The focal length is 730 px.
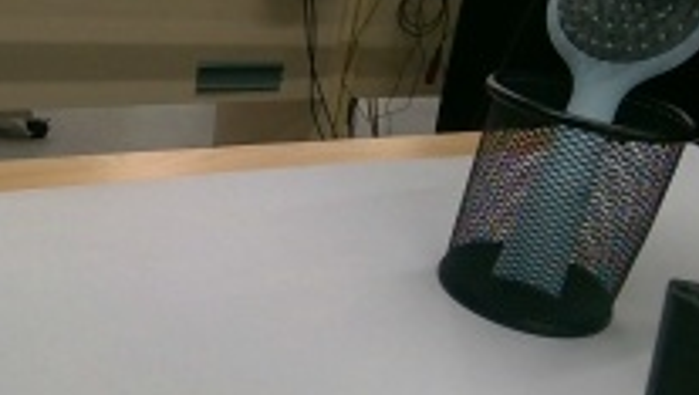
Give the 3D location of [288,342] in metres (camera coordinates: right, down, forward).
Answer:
(-0.025, 0.058, 0.291)

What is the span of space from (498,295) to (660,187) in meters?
0.077

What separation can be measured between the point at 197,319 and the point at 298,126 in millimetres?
1520

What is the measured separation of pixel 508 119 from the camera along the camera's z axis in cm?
32.8

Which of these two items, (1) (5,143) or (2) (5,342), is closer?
(2) (5,342)

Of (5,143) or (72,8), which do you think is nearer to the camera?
(72,8)

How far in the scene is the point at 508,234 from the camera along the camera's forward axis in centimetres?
33.7

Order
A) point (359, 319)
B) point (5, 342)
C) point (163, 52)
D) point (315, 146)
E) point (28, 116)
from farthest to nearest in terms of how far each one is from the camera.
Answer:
point (28, 116) → point (163, 52) → point (315, 146) → point (359, 319) → point (5, 342)

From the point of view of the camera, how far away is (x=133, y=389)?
24.1 cm

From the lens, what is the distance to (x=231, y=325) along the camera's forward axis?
293 millimetres

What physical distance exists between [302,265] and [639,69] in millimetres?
172

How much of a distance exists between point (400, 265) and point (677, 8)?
162 mm

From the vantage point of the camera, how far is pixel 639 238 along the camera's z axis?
13.18 inches

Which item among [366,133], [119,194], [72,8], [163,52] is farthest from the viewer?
[366,133]

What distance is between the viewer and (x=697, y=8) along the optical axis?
348 millimetres

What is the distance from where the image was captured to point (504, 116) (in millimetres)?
329

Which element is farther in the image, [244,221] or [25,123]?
[25,123]

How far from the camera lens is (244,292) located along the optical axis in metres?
0.320

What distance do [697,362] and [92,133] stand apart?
222.4cm

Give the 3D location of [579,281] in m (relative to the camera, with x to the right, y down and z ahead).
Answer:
(0.096, 0.037, 0.332)

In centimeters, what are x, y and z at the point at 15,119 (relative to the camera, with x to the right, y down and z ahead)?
(-94.2, -22.5, 196.7)

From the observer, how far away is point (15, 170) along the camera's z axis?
43.3cm

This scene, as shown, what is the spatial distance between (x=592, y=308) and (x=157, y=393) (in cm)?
19.6
